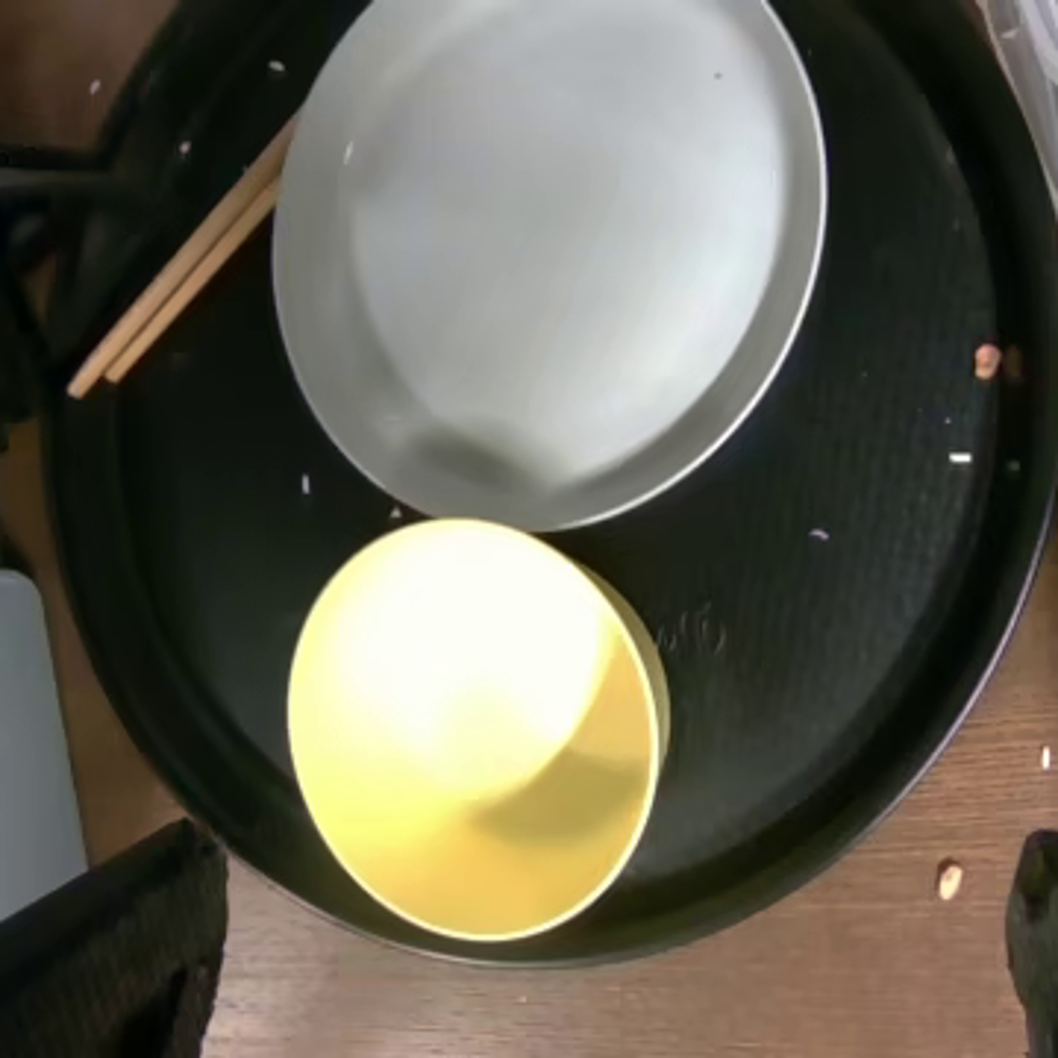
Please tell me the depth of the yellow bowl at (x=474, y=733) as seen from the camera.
roughly 31.2 cm
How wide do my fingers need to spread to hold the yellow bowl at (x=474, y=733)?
roughly 11.8 cm
